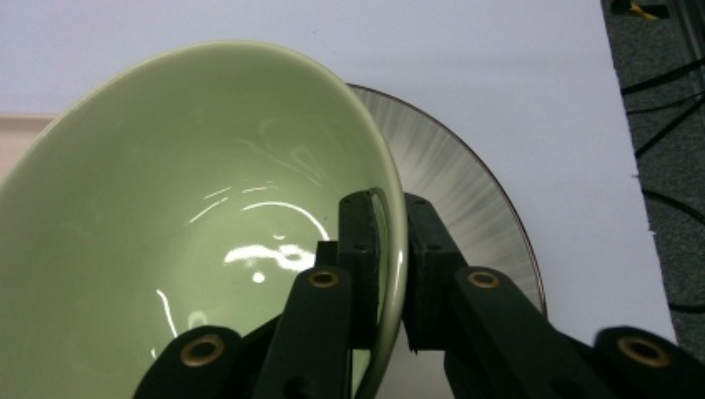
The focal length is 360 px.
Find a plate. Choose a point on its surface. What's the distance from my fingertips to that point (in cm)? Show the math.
Where the fingertips would meet: at (380, 220), depth ~ 11.2 cm
Plate: at (464, 182), depth ~ 12.9 cm
Forward = object depth - fingertip depth = 12.9 - 11.2 = 1.7 cm
Right of the fingertips ~ 3.1 cm
Down from the fingertips ~ -1.3 cm
Total distance = sqrt(forward**2 + right**2 + down**2) = sqrt(1.7**2 + 3.1**2 + (-1.3)**2) = 3.8 cm
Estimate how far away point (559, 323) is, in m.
0.132
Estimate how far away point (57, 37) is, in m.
0.229
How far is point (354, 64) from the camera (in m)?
0.188
